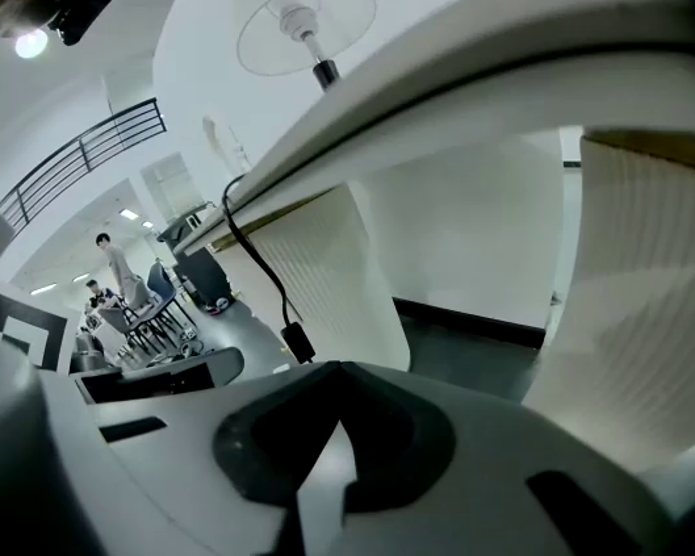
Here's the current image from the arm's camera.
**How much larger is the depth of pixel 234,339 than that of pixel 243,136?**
approx. 45.9 centimeters

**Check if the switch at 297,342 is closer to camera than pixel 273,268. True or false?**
true

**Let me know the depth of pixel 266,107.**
approx. 70.5 centimeters

